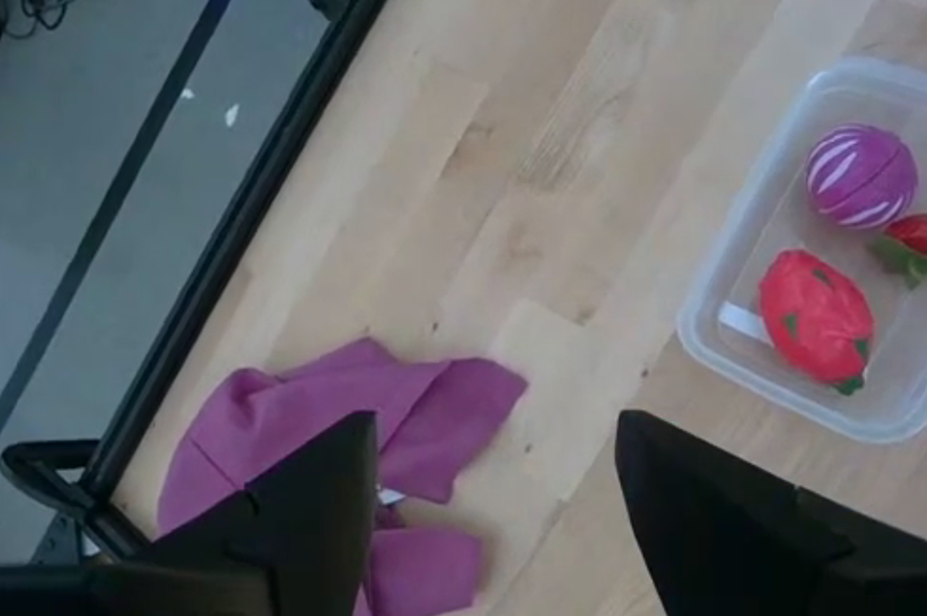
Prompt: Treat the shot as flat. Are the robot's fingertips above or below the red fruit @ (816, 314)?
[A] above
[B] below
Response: B

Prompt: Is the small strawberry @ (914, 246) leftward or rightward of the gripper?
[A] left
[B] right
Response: B

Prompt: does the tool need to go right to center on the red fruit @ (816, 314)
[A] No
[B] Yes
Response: B

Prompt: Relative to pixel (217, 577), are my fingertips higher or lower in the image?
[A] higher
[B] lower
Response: A

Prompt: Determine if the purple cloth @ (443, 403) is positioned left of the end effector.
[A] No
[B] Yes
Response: B

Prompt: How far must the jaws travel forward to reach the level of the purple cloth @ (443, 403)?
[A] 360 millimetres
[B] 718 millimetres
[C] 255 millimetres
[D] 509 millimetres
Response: C

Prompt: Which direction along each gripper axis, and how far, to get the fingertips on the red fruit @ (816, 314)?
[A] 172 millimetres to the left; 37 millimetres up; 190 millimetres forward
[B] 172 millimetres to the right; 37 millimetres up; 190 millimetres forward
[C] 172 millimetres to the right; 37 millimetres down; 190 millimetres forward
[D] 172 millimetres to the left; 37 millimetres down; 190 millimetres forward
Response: C

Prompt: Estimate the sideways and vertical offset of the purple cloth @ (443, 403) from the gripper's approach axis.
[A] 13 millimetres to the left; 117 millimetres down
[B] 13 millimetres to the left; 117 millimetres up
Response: A

